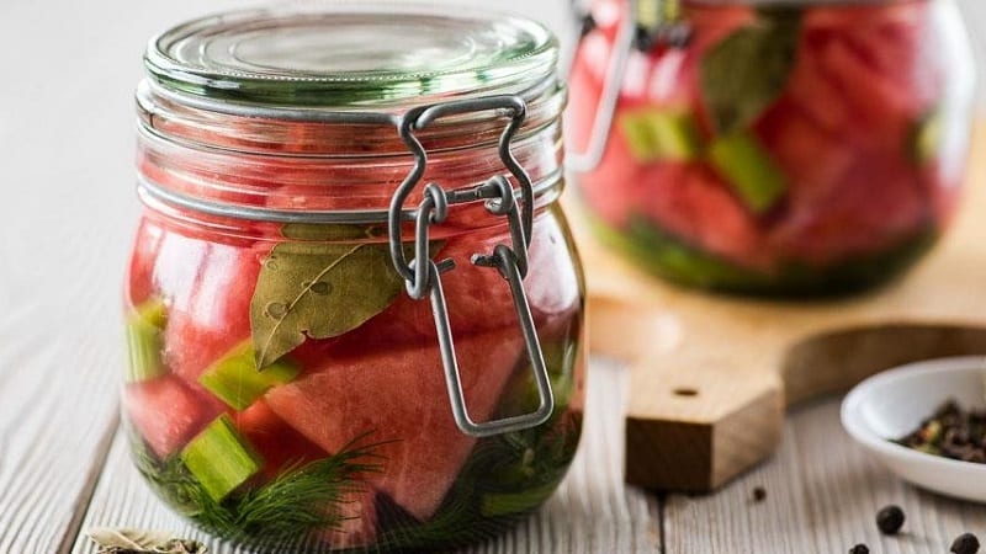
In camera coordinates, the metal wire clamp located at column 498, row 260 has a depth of 56.8 centimeters.
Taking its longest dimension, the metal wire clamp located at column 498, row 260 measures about 7.3 centimeters.
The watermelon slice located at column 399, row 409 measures 3.8 centimeters across.
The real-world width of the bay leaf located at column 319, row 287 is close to 2.7 centimeters.
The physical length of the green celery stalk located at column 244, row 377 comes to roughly 2.2 centimeters.
